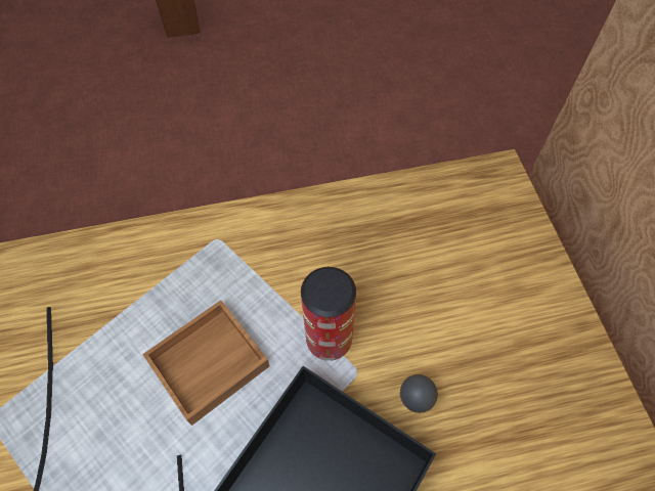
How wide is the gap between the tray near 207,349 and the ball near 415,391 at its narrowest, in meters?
0.146 m
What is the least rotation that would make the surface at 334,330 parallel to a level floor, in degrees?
90 degrees
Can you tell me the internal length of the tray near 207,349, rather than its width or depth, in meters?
0.094 m
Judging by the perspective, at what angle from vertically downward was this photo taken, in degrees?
30 degrees
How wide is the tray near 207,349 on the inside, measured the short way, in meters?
0.082 m
